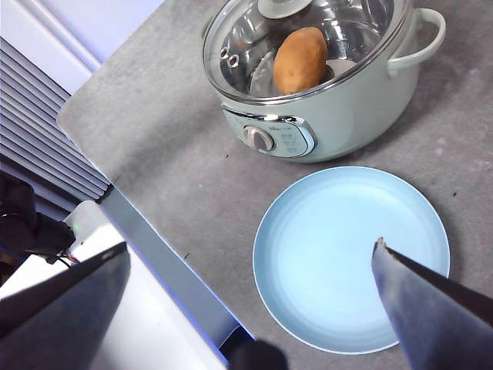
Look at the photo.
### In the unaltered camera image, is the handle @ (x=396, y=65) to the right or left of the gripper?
right

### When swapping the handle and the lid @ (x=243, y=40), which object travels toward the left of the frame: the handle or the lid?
the handle

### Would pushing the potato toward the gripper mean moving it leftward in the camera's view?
yes

